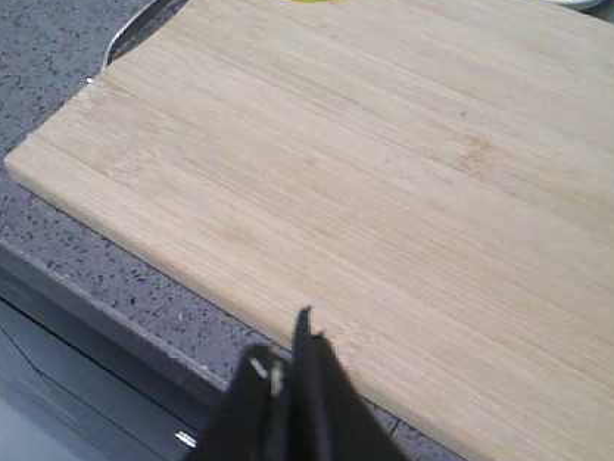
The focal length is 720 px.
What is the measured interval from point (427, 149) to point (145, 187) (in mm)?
132

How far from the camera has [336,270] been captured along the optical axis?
30.4 cm

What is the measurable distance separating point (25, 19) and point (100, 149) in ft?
0.429

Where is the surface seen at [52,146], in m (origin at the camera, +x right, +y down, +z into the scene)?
(-0.123, -0.040, 0.344)

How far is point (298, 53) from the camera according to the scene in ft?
1.231

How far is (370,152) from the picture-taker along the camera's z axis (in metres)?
0.338

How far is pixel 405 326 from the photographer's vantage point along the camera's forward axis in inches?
11.43

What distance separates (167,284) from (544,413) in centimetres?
16.0

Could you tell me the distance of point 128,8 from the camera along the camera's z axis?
1.381 feet

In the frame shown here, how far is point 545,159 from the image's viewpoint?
33.4cm

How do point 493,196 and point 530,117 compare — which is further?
point 530,117

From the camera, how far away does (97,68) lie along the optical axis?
393 millimetres

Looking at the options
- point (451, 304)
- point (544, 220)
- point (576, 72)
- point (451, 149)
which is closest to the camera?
point (451, 304)

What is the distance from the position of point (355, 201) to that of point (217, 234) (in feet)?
0.208

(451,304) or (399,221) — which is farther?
(399,221)

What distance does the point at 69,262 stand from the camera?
1.066ft

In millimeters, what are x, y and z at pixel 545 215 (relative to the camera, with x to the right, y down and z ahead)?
(102, -7, 317)

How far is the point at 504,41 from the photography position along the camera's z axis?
0.377 meters

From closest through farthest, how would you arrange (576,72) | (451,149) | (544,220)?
(544,220)
(451,149)
(576,72)

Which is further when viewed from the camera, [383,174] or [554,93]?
[554,93]

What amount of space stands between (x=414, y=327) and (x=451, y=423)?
0.039 m

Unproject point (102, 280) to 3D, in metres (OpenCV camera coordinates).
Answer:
(-0.091, 0.022, 0.320)

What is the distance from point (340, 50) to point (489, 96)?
0.079 meters
